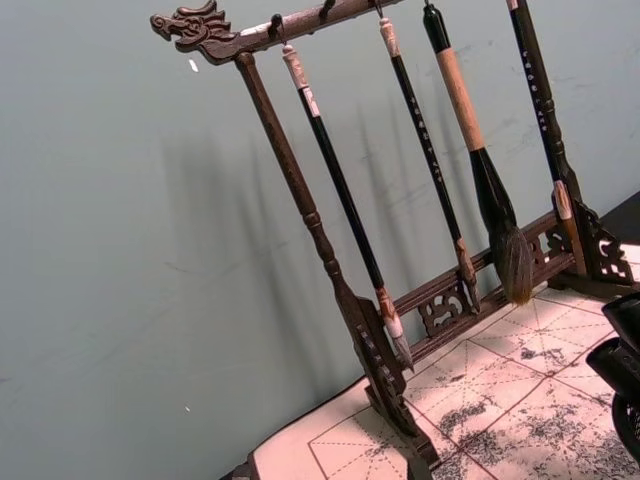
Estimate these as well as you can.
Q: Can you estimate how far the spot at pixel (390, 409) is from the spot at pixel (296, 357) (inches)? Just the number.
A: 5.5
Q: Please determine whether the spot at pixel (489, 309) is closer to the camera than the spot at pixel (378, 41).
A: Yes.
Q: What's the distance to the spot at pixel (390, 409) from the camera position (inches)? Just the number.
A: 11.6
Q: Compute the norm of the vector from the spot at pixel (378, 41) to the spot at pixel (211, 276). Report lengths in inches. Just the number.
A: 10.9
